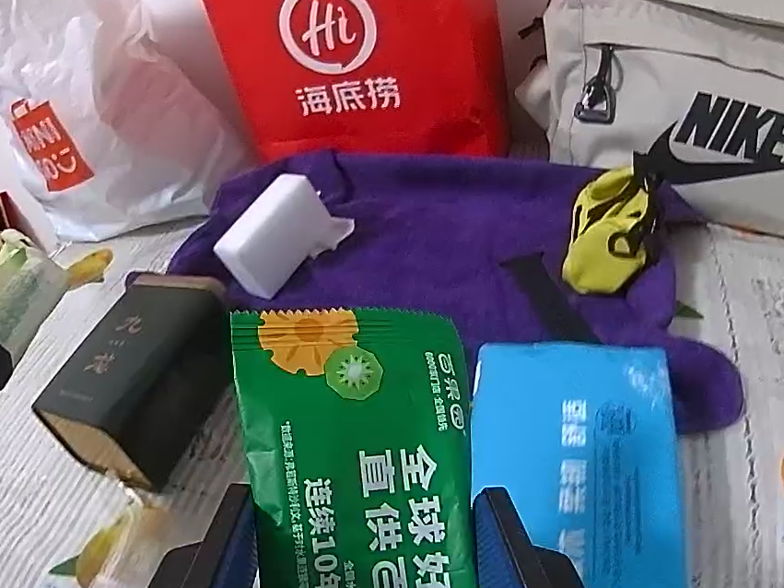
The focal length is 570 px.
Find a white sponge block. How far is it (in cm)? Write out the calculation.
Pixel: (278, 241)
Opposite edges: (250, 206), (304, 261)
Size in pixels = √((304 - 250)² + (261 - 206)²) = 77 px
Physical size ≈ 5.7 cm
Depth = focal length · physical size / size in pixels = 570 · 5.7 / 77 = 42.2 cm
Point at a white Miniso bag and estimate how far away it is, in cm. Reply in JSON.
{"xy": [80, 89], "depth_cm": 40.7}
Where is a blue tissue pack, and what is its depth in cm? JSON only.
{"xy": [587, 467], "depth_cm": 19.5}
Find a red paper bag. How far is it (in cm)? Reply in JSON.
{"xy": [356, 34], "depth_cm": 40.0}
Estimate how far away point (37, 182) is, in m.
0.510
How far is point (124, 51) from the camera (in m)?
0.424
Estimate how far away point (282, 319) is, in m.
0.124
